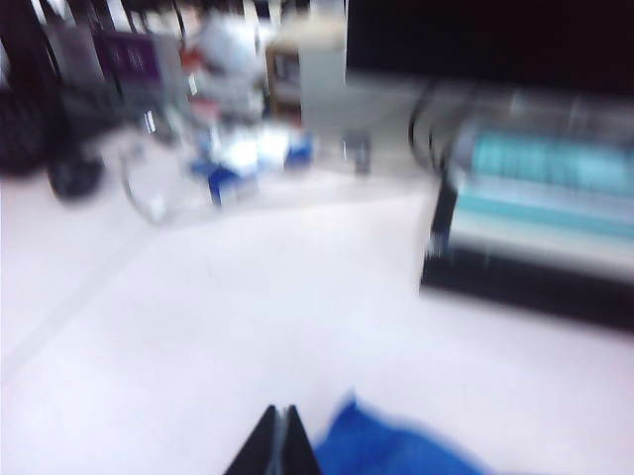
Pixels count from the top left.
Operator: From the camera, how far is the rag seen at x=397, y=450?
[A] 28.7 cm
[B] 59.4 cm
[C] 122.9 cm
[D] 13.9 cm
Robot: A
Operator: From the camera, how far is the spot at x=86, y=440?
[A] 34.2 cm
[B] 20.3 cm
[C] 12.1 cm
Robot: A
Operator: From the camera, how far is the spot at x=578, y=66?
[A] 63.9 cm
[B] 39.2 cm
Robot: B
